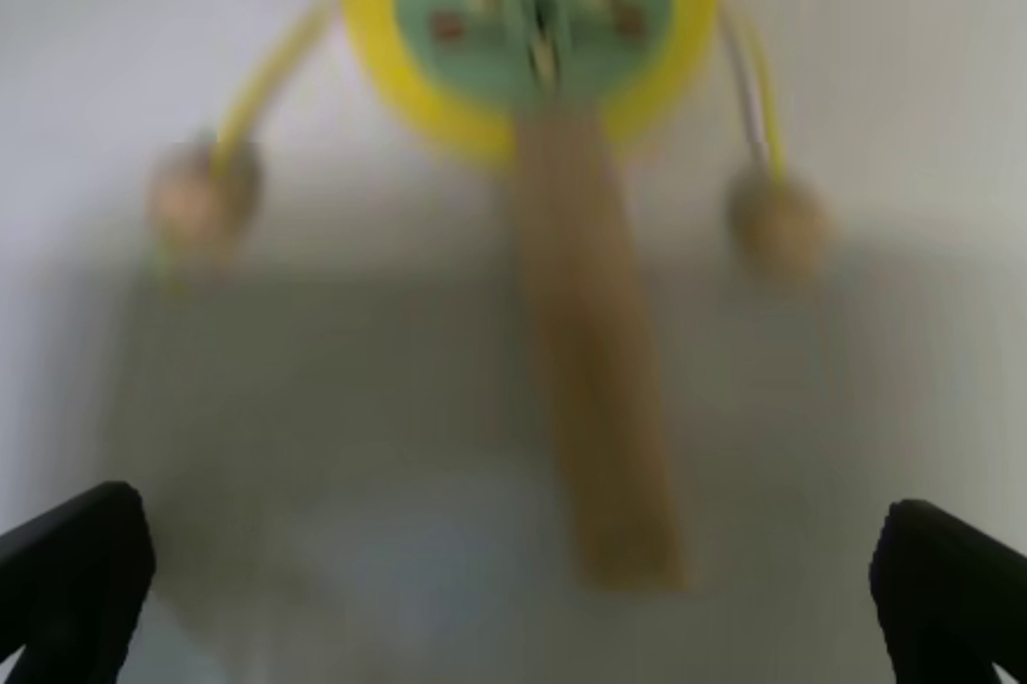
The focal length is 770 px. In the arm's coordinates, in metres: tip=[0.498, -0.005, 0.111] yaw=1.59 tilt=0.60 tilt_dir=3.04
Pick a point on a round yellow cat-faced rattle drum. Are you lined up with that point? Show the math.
Round yellow cat-faced rattle drum: at (528, 3)
Spot straight below the gripper: (510, 496)
Offset right in the picture ≈ 0.000 m
Offset up in the picture ≈ 0.070 m
Picture right, in the arm's axes = (cos(yaw), sin(yaw)) = (cos(1.59), sin(1.59)) = (-0.019, 1.000)
Picture up, in the arm's axes = (-sin(yaw), cos(yaw)) = (-1.000, -0.019)
Move = offset right · picture right + offset up · picture up = 0.000 · (-0.019, 1.000) + 0.070 · (-1.000, -0.019) = (-0.070, -0.001) m
Goal = tip + move = (0.498, -0.005) + (-0.070, -0.001) = (0.428, -0.006) m
Distance to move = √((-0.070)² + (-0.001)²) = 0.070 m
Lined up (within 0.02 m)? 0.070 ≥ 0.02, so no
